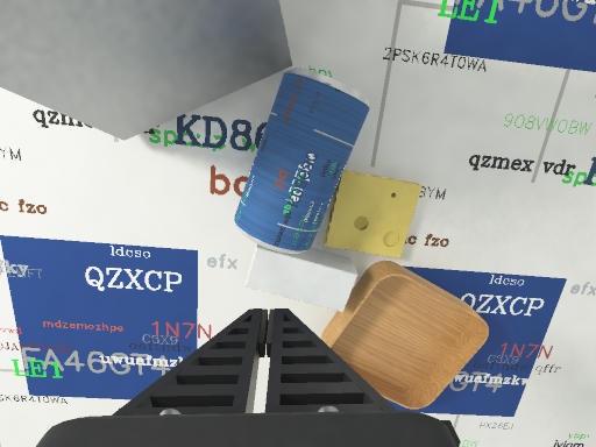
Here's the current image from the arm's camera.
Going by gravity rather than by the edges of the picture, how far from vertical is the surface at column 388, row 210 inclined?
90 deg

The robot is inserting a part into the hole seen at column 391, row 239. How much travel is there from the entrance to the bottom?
3mm

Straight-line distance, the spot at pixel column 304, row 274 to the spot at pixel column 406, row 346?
155mm

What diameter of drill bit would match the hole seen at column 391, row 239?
15mm

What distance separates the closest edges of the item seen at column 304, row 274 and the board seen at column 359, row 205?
8mm

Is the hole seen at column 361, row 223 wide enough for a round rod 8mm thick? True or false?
True

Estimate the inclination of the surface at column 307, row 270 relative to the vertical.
90 deg

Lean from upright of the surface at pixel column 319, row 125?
89 deg

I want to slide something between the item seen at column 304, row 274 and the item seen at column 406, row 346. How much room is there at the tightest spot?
13mm

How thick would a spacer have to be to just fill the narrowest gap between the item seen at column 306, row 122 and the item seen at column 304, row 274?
9mm

